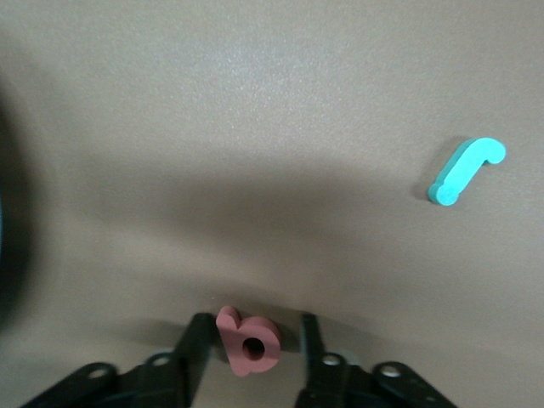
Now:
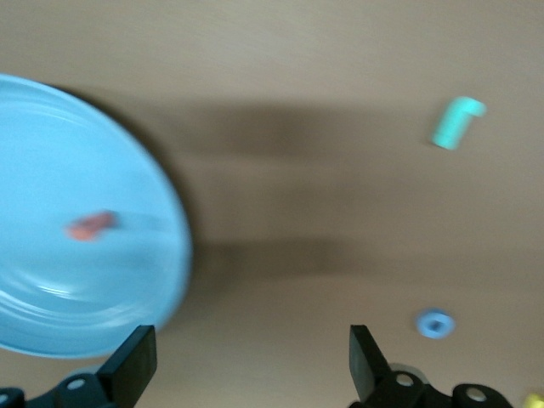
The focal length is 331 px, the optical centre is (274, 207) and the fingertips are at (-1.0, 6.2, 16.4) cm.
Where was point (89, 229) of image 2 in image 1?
out of view
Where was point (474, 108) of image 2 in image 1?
[491, 151]
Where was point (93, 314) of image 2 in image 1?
out of view
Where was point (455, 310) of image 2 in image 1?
out of view
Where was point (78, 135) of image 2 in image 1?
out of view
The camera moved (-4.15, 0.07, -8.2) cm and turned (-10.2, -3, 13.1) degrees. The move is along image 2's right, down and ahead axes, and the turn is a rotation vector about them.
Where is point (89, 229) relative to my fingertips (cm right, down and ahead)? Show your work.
In image 1: out of view, so can't triangulate
Depth ≈ 22.9 cm
Right of the camera = (x − centre x) × depth ÷ focal length = (89 − 274) × 22.9 ÷ 331 = -12.8 cm
Down from the camera = (y − centre y) × depth ÷ focal length = (229 − 207) × 22.9 ÷ 331 = 1.5 cm
From the fingertips = (right, down, depth) − fingertips = (-12.8, 1.5, 22.9) − (-1.0, 6.2, 16.4) = (-11.8, -4.7, 6.5) cm
Is that point where the fingertips would close? no
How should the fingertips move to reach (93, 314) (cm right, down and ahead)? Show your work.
In image 1: out of view, so can't triangulate
Depth ≈ 25.1 cm
Right of the camera ≈ -13.9 cm
Down from the camera ≈ 8.2 cm
From the fingertips = (right, down, depth) − fingertips = (-13.9, 8.2, 25.1) − (-1.0, 6.2, 16.4) = (-12.9, 2.0, 8.7) cm
Is that point where the fingertips would close? no
